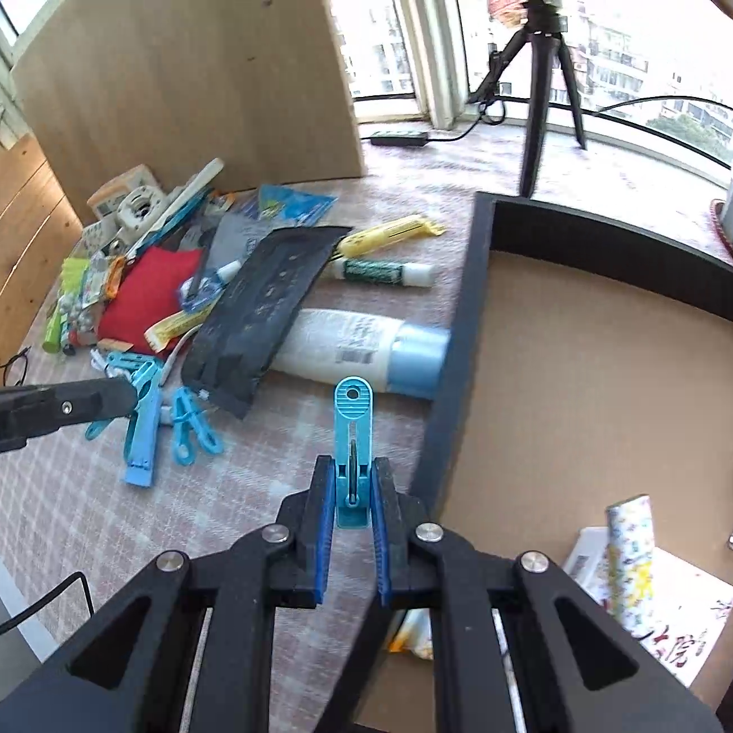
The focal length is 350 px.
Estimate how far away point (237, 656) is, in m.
0.042
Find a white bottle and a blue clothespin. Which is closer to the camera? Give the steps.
White bottle: pixel (327, 347), depth ≈ 19.7 cm
Blue clothespin: pixel (352, 398), depth ≈ 12.1 cm
Comparison: 12.1 < 19.7
Answer: blue clothespin
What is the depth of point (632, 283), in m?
0.186
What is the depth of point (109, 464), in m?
0.239
